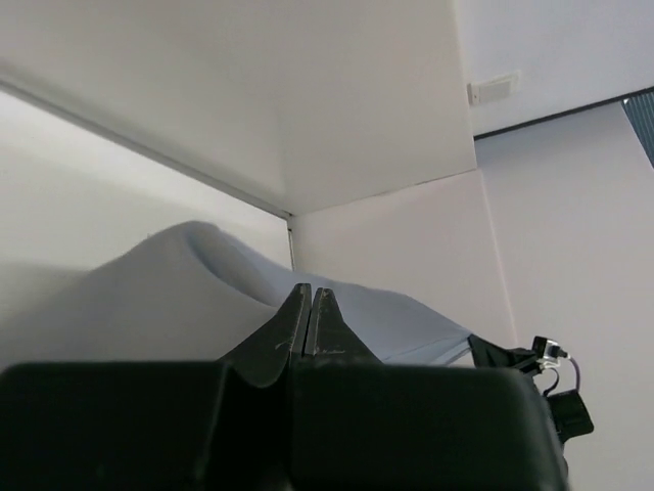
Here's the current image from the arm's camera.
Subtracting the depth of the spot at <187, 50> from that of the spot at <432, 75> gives 131mm.
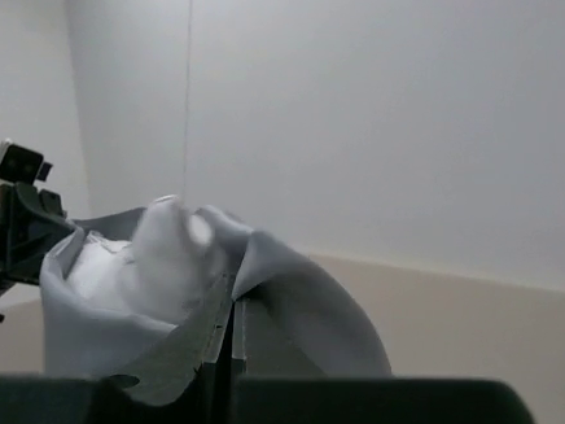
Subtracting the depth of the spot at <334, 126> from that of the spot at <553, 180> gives -239mm.
